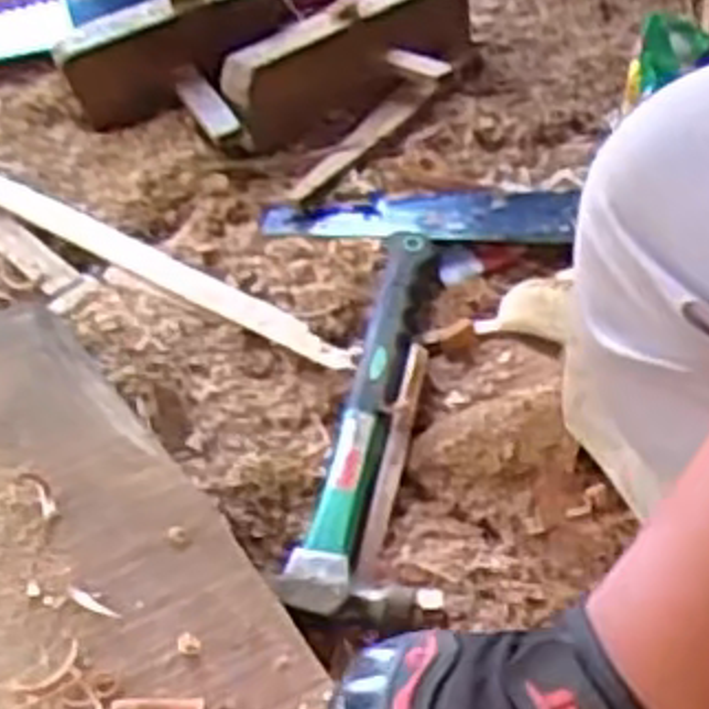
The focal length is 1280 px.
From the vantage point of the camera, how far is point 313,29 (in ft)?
2.781

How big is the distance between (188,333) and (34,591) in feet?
0.654

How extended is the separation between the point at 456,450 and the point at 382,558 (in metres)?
0.076

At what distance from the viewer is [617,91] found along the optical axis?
34.88 inches

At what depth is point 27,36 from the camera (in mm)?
924

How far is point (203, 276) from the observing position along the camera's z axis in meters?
0.737

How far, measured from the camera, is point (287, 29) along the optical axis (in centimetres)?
84.8

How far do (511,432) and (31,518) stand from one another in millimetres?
238

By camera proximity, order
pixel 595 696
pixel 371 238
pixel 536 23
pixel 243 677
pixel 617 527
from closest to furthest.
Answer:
pixel 595 696, pixel 243 677, pixel 617 527, pixel 371 238, pixel 536 23

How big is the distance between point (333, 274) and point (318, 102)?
0.495 feet

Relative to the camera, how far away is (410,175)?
799mm

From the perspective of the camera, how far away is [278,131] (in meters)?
0.831

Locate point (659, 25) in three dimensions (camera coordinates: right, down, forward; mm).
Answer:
(201, -216, 853)

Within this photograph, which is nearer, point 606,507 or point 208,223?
point 606,507

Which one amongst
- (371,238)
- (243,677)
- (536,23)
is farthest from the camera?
(536,23)

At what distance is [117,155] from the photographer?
0.833 m

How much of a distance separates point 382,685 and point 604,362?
158 millimetres

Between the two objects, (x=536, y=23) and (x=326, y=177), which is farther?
(x=536, y=23)

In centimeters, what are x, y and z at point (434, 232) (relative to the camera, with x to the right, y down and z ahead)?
(4.8, -7.2, 76.2)

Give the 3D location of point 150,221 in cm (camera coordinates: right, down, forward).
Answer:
(-12.3, -8.0, 78.3)

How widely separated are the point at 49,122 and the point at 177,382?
0.278 m

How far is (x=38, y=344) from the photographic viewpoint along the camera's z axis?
2.142ft
